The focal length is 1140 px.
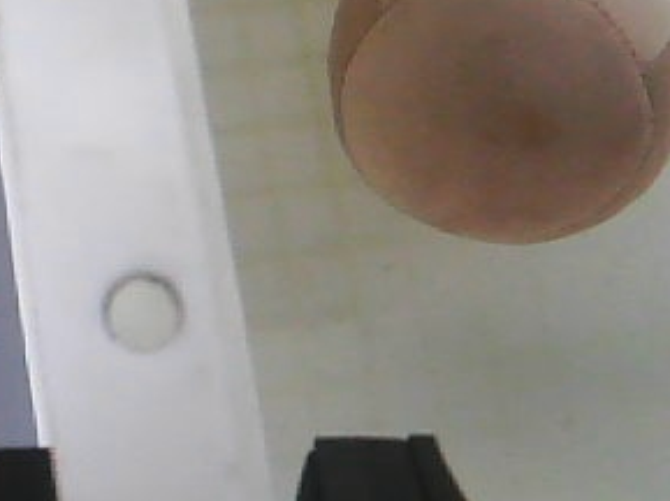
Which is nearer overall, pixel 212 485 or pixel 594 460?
pixel 212 485

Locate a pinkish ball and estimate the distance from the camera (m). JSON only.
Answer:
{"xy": [511, 75], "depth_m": 0.273}

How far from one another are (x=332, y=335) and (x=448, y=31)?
3.66 inches

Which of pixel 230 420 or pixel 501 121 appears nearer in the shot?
pixel 230 420

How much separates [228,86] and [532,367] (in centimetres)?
11.6

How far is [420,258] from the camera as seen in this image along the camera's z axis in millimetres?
328

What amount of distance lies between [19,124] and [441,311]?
0.242m

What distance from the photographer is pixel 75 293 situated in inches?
3.55

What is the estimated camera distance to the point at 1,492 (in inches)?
3.78

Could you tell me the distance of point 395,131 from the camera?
0.282 meters

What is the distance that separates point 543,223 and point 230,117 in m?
0.092

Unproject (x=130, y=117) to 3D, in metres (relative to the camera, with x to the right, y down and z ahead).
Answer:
(-0.017, -0.011, 0.096)

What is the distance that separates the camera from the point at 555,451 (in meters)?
0.329

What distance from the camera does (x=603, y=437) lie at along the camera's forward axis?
332mm

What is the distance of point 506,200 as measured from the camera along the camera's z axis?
29.1cm

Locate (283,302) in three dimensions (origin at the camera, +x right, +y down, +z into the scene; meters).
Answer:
(-0.014, 0.015, 0.318)

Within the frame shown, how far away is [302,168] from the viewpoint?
12.86 inches
